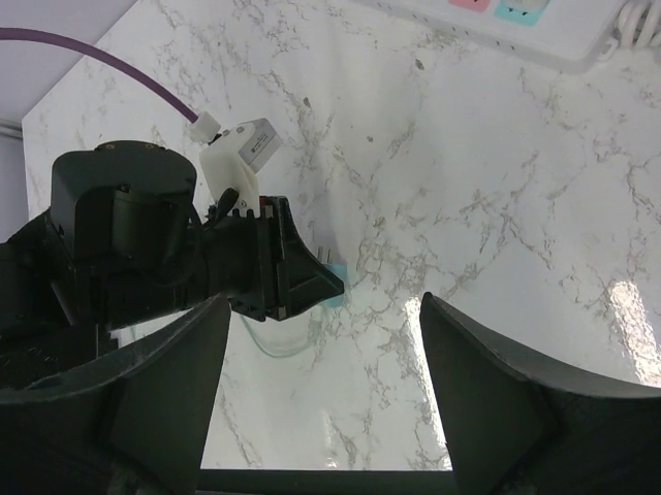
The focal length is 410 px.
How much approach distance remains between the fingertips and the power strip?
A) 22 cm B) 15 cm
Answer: A
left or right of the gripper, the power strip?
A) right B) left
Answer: A
